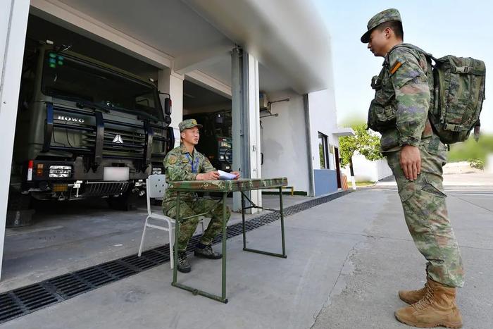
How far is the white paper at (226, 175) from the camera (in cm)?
184.3
